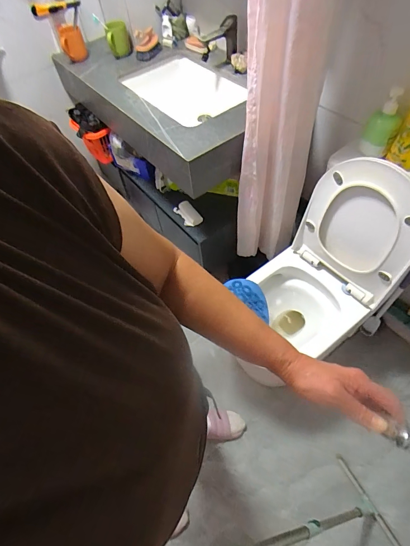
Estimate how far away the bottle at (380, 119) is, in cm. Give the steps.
Endpoints: (402, 88), (365, 156)
Real span ≈ 21.9 cm
Apparent span = sqrt((402 - 365)^2 + (156 - 88)^2) = 77 px
Focal length ≈ 320 px
Depth = focal length * real span / apparent span = 320 * 21.9 / 77 = 91.0 cm
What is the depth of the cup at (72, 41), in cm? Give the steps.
Endpoints: (65, 24), (79, 62)
Real span ≈ 17.0 cm
Apparent span = sqrt((79 - 65)^2 + (62 - 24)^2) = 40 px
Depth = focal length * real span / apparent span = 320 * 17.0 / 40 = 136.0 cm
